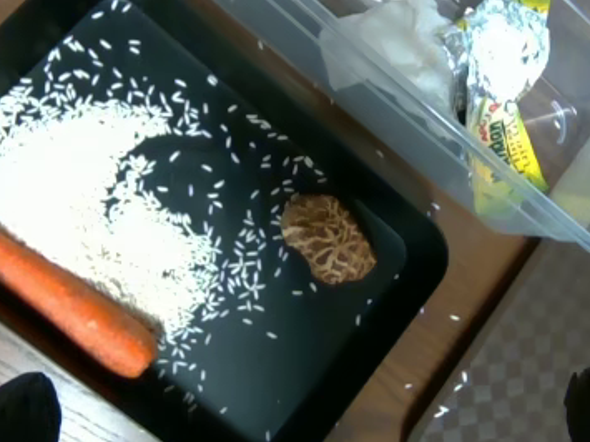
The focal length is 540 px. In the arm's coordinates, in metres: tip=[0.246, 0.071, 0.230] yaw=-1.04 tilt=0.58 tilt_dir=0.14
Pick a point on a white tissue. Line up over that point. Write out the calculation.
White tissue: pixel (398, 29)
Going straight down, the gripper lands at: (216, 291)
Offset right in the image ≈ 0.108 m
Offset up in the image ≈ 0.165 m
Image right, in the arm's axes = (cos(yaw), sin(yaw)) = (cos(-1.04), sin(-1.04)) = (0.506, -0.862)
Image up, in the arm's axes = (-sin(yaw), cos(yaw)) = (0.862, 0.506)
Move = offset right × image right + offset up × image up = 0.108 × (0.506, -0.862) + 0.165 × (0.862, 0.506) = (0.197, -0.010) m
Target = tip + move = (0.246, 0.071) + (0.197, -0.010) = (0.443, 0.061) m
Length of the move = √(0.197² + (-0.010)²) = 0.197 m
Lined up already (within 0.02 m)? 0.197 ≥ 0.02, so no
